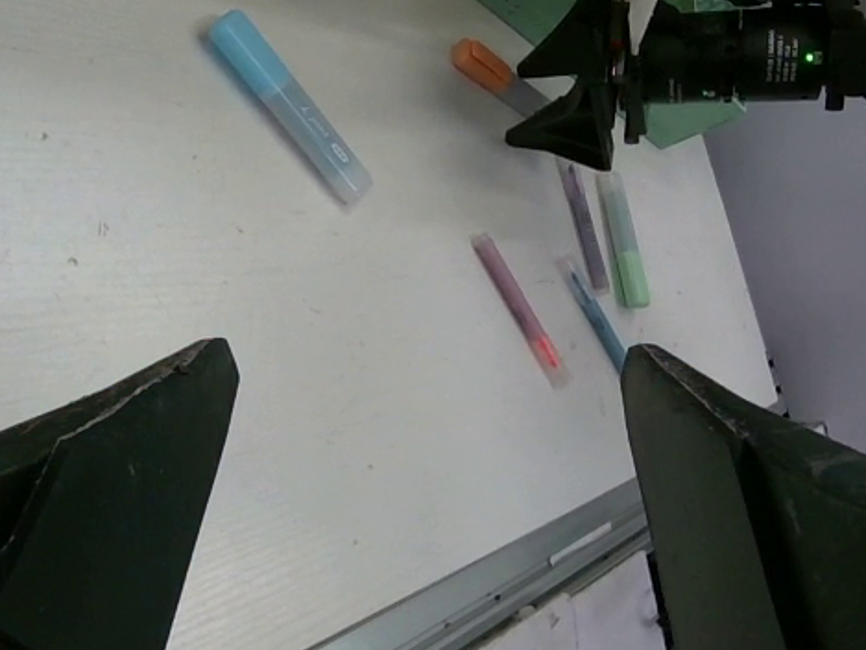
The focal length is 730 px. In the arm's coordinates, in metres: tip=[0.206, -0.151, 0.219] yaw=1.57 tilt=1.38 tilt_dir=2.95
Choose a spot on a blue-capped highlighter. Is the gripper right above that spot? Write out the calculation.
Blue-capped highlighter: pixel (240, 45)
Spot straight below the gripper: (73, 466)
Gap right in the image ≈ 0.029 m
Gap up in the image ≈ 0.212 m
Image right, in the arm's axes = (cos(yaw), sin(yaw)) = (cos(1.57), sin(1.57)) = (0.001, 1.000)
Image up, in the arm's axes = (-sin(yaw), cos(yaw)) = (-1.000, 0.001)
Move = gap right · image right + gap up · image up = 0.029 · (0.001, 1.000) + 0.212 · (-1.000, 0.001) = (-0.212, 0.029) m
New position = tip + move = (0.206, -0.151) + (-0.212, 0.029) = (-0.006, -0.122) m
Distance to move = √((-0.212)² + 0.029²) = 0.214 m
Lined up (within 0.02 m)? 0.214 ≥ 0.02, so no
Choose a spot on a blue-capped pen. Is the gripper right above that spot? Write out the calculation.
Blue-capped pen: pixel (578, 285)
Spot straight below the gripper: (73, 466)
Gap right in the image ≈ 0.323 m
Gap up in the image ≈ 0.170 m
Image right, in the arm's axes = (cos(yaw), sin(yaw)) = (cos(1.57), sin(1.57)) = (0.001, 1.000)
Image up, in the arm's axes = (-sin(yaw), cos(yaw)) = (-1.000, 0.001)
Move = gap right · image right + gap up · image up = 0.323 · (0.001, 1.000) + 0.170 · (-1.000, 0.001) = (-0.170, 0.323) m
New position = tip + move = (0.206, -0.151) + (-0.170, 0.323) = (0.036, 0.172) m
Distance to move = √((-0.170)² + 0.323²) = 0.365 m
Lined up (within 0.02 m)? 0.365 ≥ 0.02, so no
